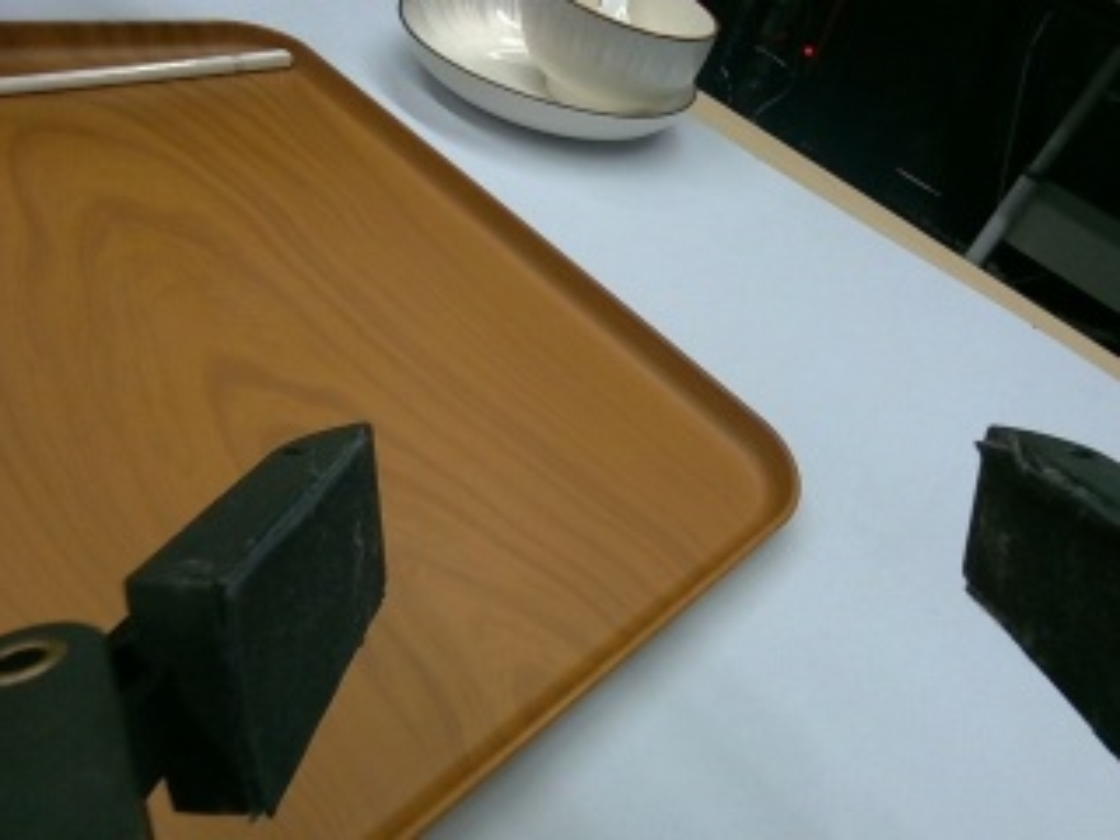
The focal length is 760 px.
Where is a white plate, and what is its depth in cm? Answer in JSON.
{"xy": [467, 40], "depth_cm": 48.5}
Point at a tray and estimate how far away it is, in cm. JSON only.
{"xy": [197, 271], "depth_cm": 26.7}
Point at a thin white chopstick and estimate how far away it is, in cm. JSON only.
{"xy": [271, 61], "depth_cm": 38.5}
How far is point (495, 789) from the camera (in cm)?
17.5
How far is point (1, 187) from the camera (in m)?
0.269
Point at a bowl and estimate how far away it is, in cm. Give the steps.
Location: (621, 50)
Endpoints: (533, 56), (705, 56)
Size in the image = 705 − 533 = 172 px
Physical size ≈ 9.4 cm
Depth = focal length × physical size / size in the image = 760 × 9.4 / 172 = 41.5 cm
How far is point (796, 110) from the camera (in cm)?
196.9
